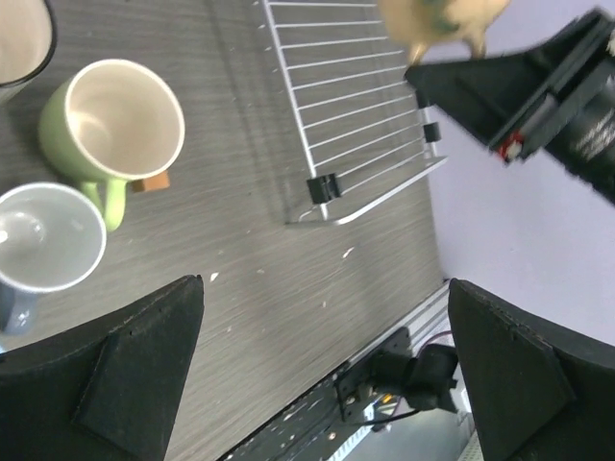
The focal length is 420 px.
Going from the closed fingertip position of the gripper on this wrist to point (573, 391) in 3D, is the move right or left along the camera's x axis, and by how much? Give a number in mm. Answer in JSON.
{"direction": "right", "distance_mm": 40}

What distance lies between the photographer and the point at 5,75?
29.6 centimetres

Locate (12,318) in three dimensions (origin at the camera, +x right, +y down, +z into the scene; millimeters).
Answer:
(-185, 55, 269)

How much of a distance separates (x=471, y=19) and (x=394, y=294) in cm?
51.7

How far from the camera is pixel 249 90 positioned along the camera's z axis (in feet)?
1.633

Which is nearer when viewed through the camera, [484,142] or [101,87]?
[484,142]

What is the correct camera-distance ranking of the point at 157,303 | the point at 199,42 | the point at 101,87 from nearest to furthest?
the point at 157,303, the point at 101,87, the point at 199,42

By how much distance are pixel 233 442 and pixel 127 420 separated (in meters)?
0.421

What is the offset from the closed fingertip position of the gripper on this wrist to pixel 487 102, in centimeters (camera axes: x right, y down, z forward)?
(11.6, -10.6, 12.5)

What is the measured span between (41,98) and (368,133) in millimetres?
451

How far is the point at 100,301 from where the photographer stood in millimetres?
372

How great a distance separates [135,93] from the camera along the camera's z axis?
31.9cm

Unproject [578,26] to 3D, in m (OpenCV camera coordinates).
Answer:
(0.163, -0.123, 0.239)

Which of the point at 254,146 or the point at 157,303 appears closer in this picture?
the point at 157,303

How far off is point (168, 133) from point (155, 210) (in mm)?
111

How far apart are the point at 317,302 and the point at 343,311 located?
0.199 feet

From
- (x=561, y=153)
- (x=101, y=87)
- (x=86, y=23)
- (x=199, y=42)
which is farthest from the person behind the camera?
(x=199, y=42)

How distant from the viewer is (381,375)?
0.629 meters

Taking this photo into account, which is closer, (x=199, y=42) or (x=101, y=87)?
(x=101, y=87)

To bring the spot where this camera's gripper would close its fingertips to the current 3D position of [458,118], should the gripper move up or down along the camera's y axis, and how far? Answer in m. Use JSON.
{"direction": "up", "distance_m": 0.097}

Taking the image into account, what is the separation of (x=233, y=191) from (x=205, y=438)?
0.267 meters

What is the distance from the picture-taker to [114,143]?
0.372 meters

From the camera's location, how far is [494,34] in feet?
2.261

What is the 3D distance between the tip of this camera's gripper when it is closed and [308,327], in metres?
0.424

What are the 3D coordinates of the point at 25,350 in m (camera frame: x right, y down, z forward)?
(-0.056, 0.024, 0.084)

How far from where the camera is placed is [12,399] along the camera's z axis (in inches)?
2.46

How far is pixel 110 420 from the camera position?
89mm
